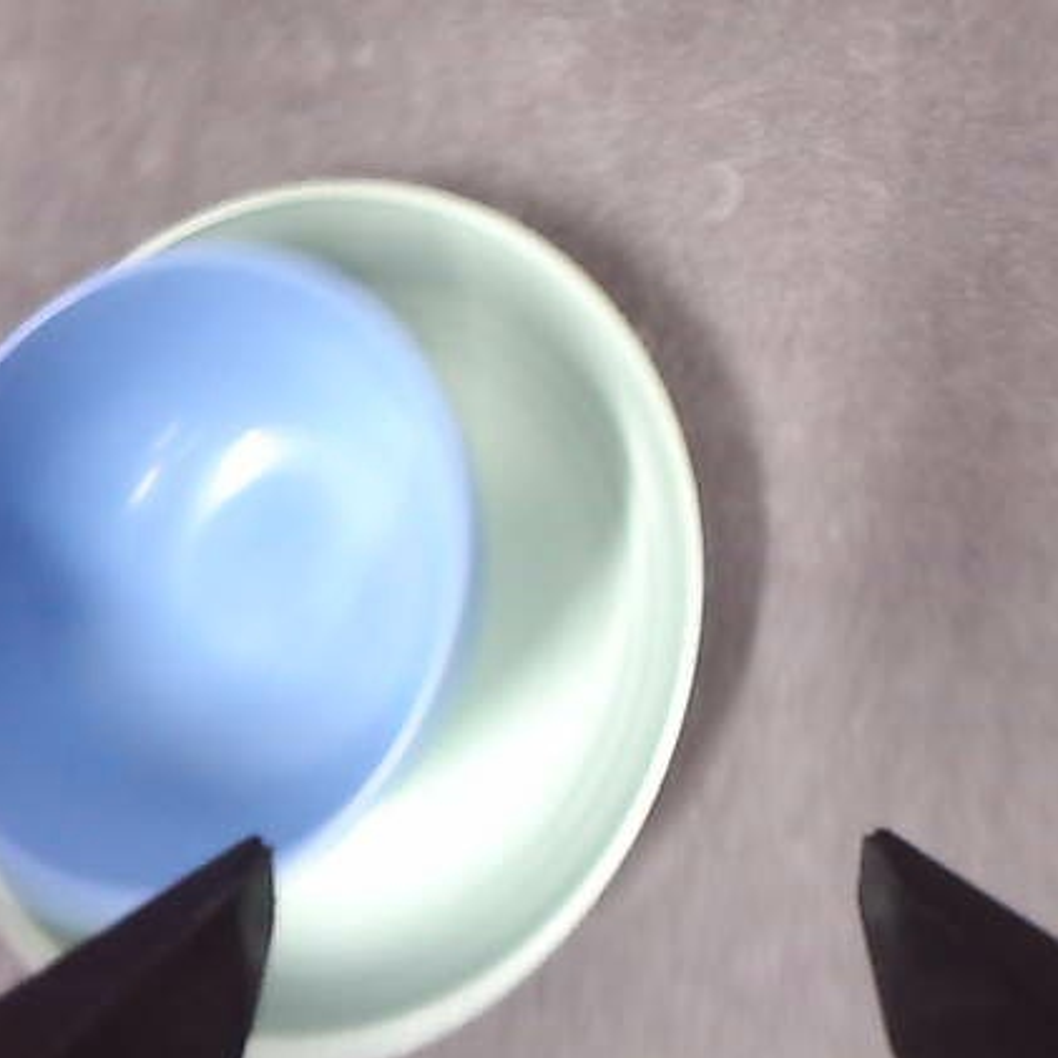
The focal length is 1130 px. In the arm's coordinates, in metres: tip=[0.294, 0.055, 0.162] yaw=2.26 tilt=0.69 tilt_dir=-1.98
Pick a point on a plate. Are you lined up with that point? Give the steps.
Plate: pixel (584, 629)
Going straight down, the gripper lands at: (780, 872)
Gap right in the image ≈ -0.043 m
Gap up in the image ≈ 0.055 m
Image right, in the arm's axes = (cos(yaw), sin(yaw)) = (cos(2.26), sin(2.26)) = (-0.636, 0.772)
Image up, in the arm's axes = (-sin(yaw), cos(yaw)) = (-0.772, -0.636)
Move = gap right × image right + gap up × image up = -0.043 × (-0.636, 0.772) + 0.055 × (-0.772, -0.636) = (-0.015, -0.068) m
Target = tip + move = (0.294, 0.055) + (-0.015, -0.068) = (0.279, -0.013) m
Length of the move = √((-0.015)² + (-0.068)²) = 0.070 m
Lined up (within 0.02 m)? 0.070 ≥ 0.02, so no
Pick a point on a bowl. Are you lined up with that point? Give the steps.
Bowl: pixel (179, 566)
Going straight down, the gripper lands at: (780, 872)
Gap right in the image ≈ -0.155 m
Gap up in the image ≈ 0.078 m
Image right, in the arm's axes = (cos(yaw), sin(yaw)) = (cos(2.26), sin(2.26)) = (-0.636, 0.772)
Image up, in the arm's axes = (-sin(yaw), cos(yaw)) = (-0.772, -0.636)
Move = gap right × image right + gap up × image up = -0.155 × (-0.636, 0.772) + 0.078 × (-0.772, -0.636) = (0.038, -0.169) m
Target = tip + move = (0.294, 0.055) + (0.038, -0.169) = (0.332, -0.114) m
Length of the move = √(0.038² + (-0.169)²) = 0.173 m
Lined up (within 0.02 m)? 0.173 ≥ 0.02, so no
